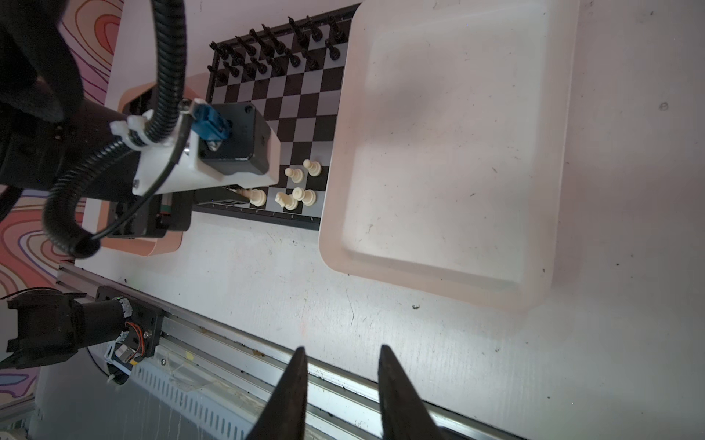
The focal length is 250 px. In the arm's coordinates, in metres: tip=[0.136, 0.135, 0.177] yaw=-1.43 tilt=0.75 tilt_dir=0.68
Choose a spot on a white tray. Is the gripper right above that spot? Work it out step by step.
White tray: at (439, 220)
Spot straight below the gripper: (410, 299)
Offset right in the picture ~ 0.031 m
Offset up in the picture ~ 0.070 m
Picture right, in the arm's axes = (cos(yaw), sin(yaw)) = (cos(-1.43), sin(-1.43)) = (0.140, -0.990)
Picture up, in the arm's axes = (-sin(yaw), cos(yaw)) = (0.990, 0.140)
Move = offset right * picture right + offset up * picture up = 0.031 * (0.140, -0.990) + 0.070 * (0.990, 0.140) = (0.074, -0.021) m
Target = tip + move = (0.136, 0.135) + (0.074, -0.021) = (0.210, 0.114) m
Distance to move = sqrt(0.074**2 + (-0.021)**2) = 0.077 m
Lined up (within 0.02 m)? 0.077 >= 0.02, so no
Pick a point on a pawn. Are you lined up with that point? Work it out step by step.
Pawn: at (314, 168)
Spot straight below the gripper: (410, 299)
Offset right in the picture ~ -0.093 m
Offset up in the picture ~ 0.129 m
Picture right, in the arm's axes = (cos(yaw), sin(yaw)) = (cos(-1.43), sin(-1.43)) = (0.140, -0.990)
Picture up, in the arm's axes = (-sin(yaw), cos(yaw)) = (0.990, 0.140)
Move = offset right * picture right + offset up * picture up = -0.093 * (0.140, -0.990) + 0.129 * (0.990, 0.140) = (0.115, 0.110) m
Target = tip + move = (0.136, 0.135) + (0.115, 0.110) = (0.251, 0.245) m
Distance to move = sqrt(0.115**2 + 0.110**2) = 0.159 m
Lined up (within 0.02 m)? 0.159 >= 0.02, so no
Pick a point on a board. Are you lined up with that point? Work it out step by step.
Board: at (295, 96)
Spot straight below the gripper: (410, 299)
Offset right in the picture ~ -0.126 m
Offset up in the picture ~ 0.225 m
Picture right, in the arm's axes = (cos(yaw), sin(yaw)) = (cos(-1.43), sin(-1.43)) = (0.140, -0.990)
Picture up, in the arm's axes = (-sin(yaw), cos(yaw)) = (0.990, 0.140)
Move = offset right * picture right + offset up * picture up = -0.126 * (0.140, -0.990) + 0.225 * (0.990, 0.140) = (0.205, 0.156) m
Target = tip + move = (0.136, 0.135) + (0.205, 0.156) = (0.341, 0.291) m
Distance to move = sqrt(0.205**2 + 0.156**2) = 0.258 m
Lined up (within 0.02 m)? 0.258 >= 0.02, so no
